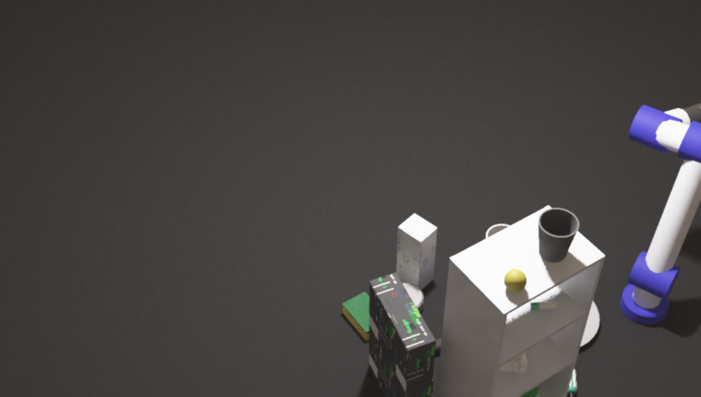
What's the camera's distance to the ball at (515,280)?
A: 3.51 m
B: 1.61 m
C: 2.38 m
B
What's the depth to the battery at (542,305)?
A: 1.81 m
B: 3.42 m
A
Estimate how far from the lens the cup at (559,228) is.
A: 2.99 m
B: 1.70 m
B
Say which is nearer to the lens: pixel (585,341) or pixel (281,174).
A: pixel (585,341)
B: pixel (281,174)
A
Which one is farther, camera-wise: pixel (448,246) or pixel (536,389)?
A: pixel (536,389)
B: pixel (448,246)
B
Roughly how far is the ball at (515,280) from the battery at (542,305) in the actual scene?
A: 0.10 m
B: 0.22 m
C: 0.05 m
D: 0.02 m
B
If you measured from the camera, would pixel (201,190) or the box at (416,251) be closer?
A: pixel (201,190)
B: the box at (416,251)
B
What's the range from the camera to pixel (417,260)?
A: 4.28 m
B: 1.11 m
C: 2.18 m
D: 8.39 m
C
